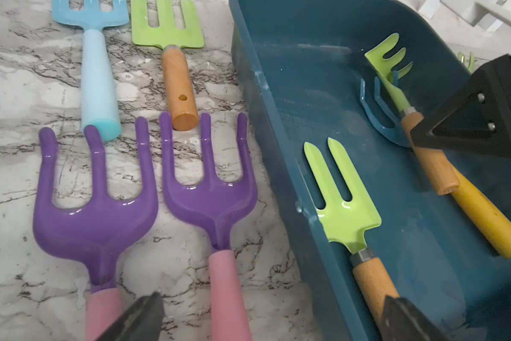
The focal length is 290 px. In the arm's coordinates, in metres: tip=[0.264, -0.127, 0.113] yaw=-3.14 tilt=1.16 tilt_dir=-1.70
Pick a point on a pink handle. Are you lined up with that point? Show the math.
Pink handle: pixel (233, 327)
Going straight down, the gripper lands at: (227, 338)
Offset right in the image: about 0.003 m
Offset up in the image: about 0.005 m
Image right, in the arm's axes = (cos(yaw), sin(yaw)) = (cos(-3.14), sin(-3.14)) = (-1.000, -0.002)
Image up, in the arm's axes = (-sin(yaw), cos(yaw)) = (0.002, -1.000)
Move = offset right * image right + offset up * image up = 0.003 * (-1.000, -0.002) + 0.005 * (0.002, -1.000) = (-0.003, -0.005) m
Goal = tip + move = (0.264, -0.127) + (-0.003, -0.005) = (0.261, -0.132) m
Length of the move = sqrt((-0.003)^2 + (-0.005)^2) = 0.006 m
Lined up (within 0.02 m)? 0.006 < 0.02, so yes
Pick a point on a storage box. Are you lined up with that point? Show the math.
Storage box: pixel (300, 61)
Going straight down, the gripper lands at: (227, 338)
Offset right in the image: about 0.061 m
Offset up in the image: about 0.258 m
Image right, in the arm's axes = (cos(yaw), sin(yaw)) = (cos(-3.14), sin(-3.14)) = (-1.000, -0.002)
Image up, in the arm's axes = (-sin(yaw), cos(yaw)) = (0.002, -1.000)
Move = offset right * image right + offset up * image up = 0.061 * (-1.000, -0.002) + 0.258 * (0.002, -1.000) = (-0.060, -0.258) m
Goal = tip + move = (0.264, -0.127) + (-0.060, -0.258) = (0.204, -0.385) m
Length of the move = sqrt((-0.060)^2 + (-0.258)^2) = 0.265 m
Lined up (within 0.02 m)? 0.265 >= 0.02, so no
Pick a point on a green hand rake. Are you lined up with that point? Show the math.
Green hand rake: pixel (386, 55)
Going straight down, the gripper lands at: (227, 338)
Offset right in the image: about 0.168 m
Offset up in the image: about 0.281 m
Image right, in the arm's axes = (cos(yaw), sin(yaw)) = (cos(-3.14), sin(-3.14)) = (-1.000, -0.002)
Image up, in the arm's axes = (-sin(yaw), cos(yaw)) = (0.002, -1.000)
Move = offset right * image right + offset up * image up = 0.168 * (-1.000, -0.002) + 0.281 * (0.002, -1.000) = (-0.167, -0.281) m
Goal = tip + move = (0.264, -0.127) + (-0.167, -0.281) = (0.097, -0.408) m
Length of the move = sqrt((-0.167)^2 + (-0.281)^2) = 0.327 m
Lined up (within 0.02 m)? 0.327 >= 0.02, so no
